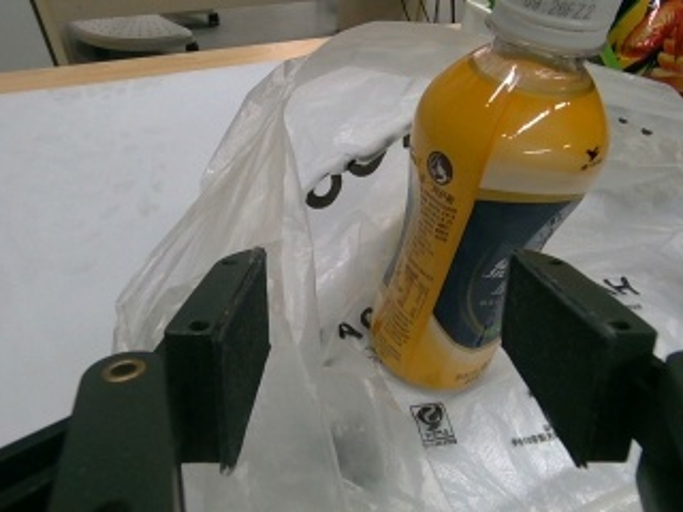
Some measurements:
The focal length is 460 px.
more distant: the juice bottle located at (485, 214) or the spot at pixel (244, 35) = spot at pixel (244, 35)
viewer distance to the spot at pixel (92, 199) (inches) = 11.4
Distance (the juice bottle located at (485, 214), the spot at pixel (558, 28)) (inches) = 2.1
distance between the spot at pixel (417, 195) and the spot at pixel (92, 199) (inches) = 8.8
